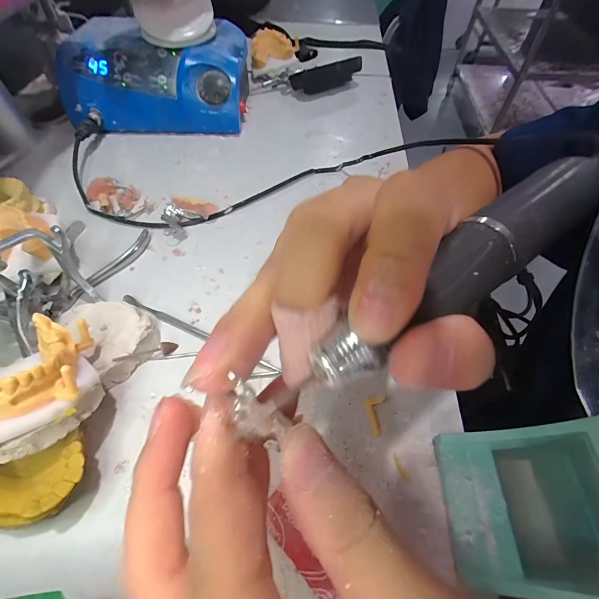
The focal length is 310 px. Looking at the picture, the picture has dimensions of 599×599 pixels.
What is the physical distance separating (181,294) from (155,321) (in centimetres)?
3.2

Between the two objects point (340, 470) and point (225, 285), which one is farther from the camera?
point (225, 285)

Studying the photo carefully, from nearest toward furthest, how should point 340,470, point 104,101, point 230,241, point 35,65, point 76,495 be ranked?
point 340,470 < point 76,495 < point 230,241 < point 104,101 < point 35,65

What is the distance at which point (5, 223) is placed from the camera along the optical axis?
278mm

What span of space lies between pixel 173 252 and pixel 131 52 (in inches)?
11.68

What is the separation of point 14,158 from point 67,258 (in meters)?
0.28

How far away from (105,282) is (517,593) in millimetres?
355

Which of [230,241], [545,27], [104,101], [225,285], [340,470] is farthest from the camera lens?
[545,27]

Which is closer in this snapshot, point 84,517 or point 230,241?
point 84,517

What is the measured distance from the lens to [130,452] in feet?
0.70

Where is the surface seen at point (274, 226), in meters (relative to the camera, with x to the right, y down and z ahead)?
(-0.025, -0.077, 0.331)

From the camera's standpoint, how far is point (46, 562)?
18.3 centimetres

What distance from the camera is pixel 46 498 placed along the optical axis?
0.17 m

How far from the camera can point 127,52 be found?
1.321 feet

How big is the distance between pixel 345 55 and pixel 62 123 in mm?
552

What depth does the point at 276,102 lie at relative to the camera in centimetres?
48.8

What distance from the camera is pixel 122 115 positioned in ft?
1.39

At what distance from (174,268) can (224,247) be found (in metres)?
0.05

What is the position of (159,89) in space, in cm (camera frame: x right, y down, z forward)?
(-17.9, -27.0, 40.6)

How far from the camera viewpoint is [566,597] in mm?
144

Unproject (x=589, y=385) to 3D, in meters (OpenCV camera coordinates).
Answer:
(0.151, 0.045, 0.159)

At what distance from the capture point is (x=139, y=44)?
40.7 centimetres

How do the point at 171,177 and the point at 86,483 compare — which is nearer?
the point at 86,483
